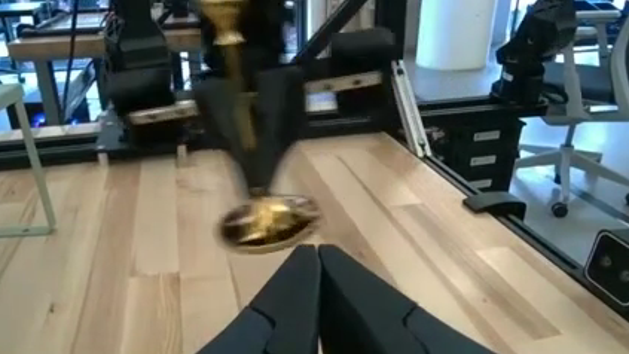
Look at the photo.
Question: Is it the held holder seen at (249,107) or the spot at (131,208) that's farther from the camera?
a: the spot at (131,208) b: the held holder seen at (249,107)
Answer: a

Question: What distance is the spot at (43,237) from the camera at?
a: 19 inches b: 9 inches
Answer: a

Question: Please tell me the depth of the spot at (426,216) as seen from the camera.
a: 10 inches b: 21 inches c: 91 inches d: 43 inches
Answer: b

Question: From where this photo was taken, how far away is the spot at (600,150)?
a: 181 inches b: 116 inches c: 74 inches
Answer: b

